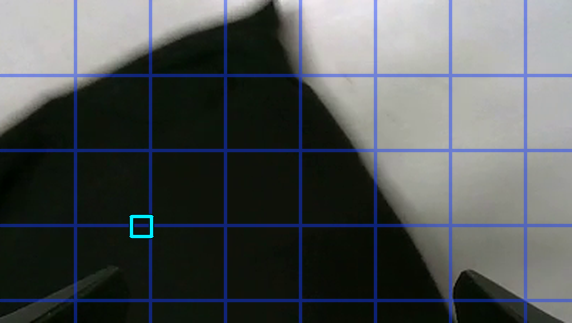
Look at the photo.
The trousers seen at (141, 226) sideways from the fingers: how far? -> left by 80 millimeters
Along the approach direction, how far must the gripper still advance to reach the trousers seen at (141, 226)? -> 92 millimeters
